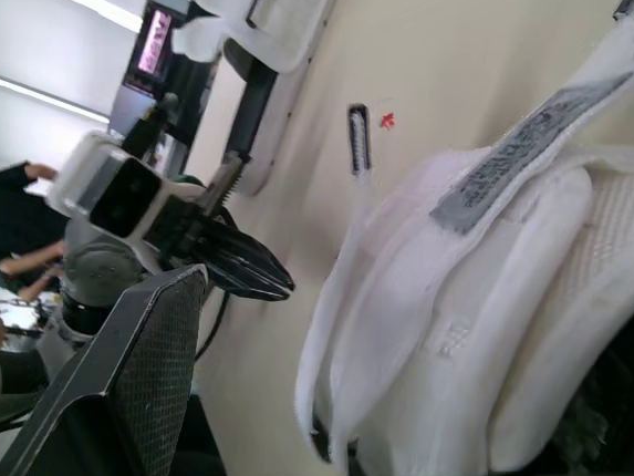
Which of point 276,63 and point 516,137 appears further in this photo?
point 276,63

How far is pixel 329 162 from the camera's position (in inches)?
12.11

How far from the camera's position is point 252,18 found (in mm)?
356

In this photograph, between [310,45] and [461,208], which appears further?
[310,45]

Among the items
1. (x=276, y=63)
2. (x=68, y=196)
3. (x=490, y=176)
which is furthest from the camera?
(x=276, y=63)

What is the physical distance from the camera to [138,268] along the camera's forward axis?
335 mm

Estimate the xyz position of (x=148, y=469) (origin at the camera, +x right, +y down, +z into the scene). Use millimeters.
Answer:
(-27, 37, 68)

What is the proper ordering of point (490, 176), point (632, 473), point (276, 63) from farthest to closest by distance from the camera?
point (276, 63) > point (490, 176) > point (632, 473)

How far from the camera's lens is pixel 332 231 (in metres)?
0.279

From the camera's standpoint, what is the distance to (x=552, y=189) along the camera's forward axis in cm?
8.8

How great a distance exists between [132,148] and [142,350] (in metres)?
0.195

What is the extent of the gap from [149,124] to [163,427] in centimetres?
20.7

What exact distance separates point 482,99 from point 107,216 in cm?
19.4

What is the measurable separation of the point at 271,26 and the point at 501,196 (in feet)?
1.100

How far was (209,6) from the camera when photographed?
14.99 inches

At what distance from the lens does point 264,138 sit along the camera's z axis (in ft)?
1.282

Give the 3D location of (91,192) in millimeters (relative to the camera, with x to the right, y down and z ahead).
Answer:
(-117, -24, 221)

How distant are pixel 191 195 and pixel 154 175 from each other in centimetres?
2.7

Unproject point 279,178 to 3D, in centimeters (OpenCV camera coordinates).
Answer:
(-3.4, -5.2, 38.3)

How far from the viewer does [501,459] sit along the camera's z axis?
0.228 ft

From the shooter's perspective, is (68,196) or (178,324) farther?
(68,196)

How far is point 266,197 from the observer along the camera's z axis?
0.400 m

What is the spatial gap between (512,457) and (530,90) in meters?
0.142
